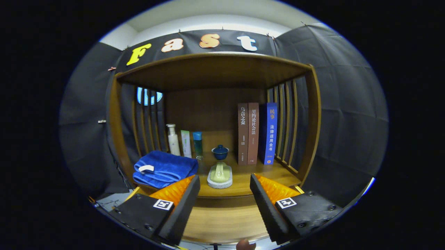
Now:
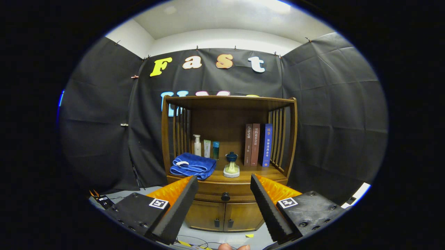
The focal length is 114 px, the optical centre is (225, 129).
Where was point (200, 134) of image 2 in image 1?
[176, 123]
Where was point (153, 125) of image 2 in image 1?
[130, 117]
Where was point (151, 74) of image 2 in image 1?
[127, 63]
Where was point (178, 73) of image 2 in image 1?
[156, 57]
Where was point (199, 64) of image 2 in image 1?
[180, 46]
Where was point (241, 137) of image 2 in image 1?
[233, 124]
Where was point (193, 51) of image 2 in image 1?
[175, 35]
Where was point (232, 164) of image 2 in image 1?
[220, 165]
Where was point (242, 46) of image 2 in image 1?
[230, 27]
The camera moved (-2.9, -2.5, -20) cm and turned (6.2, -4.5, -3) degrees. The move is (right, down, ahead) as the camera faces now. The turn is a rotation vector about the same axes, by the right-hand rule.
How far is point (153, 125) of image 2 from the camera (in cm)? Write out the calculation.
In image 1: (130, 117)
Lens distortion: too large to triangulate
Depth ≈ 105.6 cm
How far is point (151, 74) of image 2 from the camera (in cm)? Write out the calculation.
In image 1: (127, 63)
Lens distortion: too large to triangulate
Depth ≈ 104.9 cm
